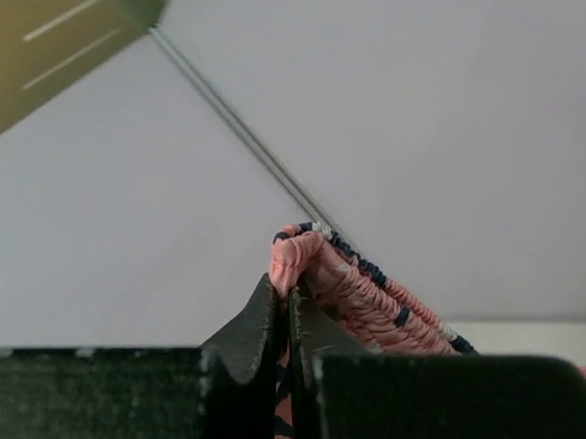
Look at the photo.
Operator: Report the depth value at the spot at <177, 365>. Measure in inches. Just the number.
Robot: 1.2
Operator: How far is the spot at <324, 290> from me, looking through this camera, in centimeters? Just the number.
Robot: 13.9
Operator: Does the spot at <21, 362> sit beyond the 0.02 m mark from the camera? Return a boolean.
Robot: true
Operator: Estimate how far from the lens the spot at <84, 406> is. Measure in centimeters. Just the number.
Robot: 2.9
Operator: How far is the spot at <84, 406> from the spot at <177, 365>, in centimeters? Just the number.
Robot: 0.6
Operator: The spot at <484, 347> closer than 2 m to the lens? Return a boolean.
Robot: true
